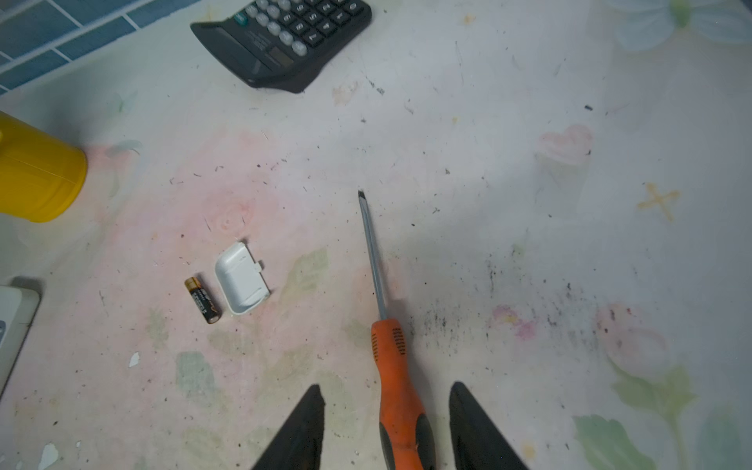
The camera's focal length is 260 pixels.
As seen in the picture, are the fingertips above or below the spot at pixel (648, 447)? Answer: above
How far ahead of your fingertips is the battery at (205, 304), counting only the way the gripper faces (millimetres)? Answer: 115 millimetres
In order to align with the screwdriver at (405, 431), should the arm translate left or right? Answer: right
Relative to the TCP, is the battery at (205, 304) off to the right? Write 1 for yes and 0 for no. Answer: 0
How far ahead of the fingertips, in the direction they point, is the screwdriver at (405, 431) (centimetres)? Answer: 2.8 centimetres
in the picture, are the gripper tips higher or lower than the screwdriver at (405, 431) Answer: higher
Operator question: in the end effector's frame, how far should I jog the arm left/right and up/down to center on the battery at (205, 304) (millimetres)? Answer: left 144 millimetres / down 51 millimetres
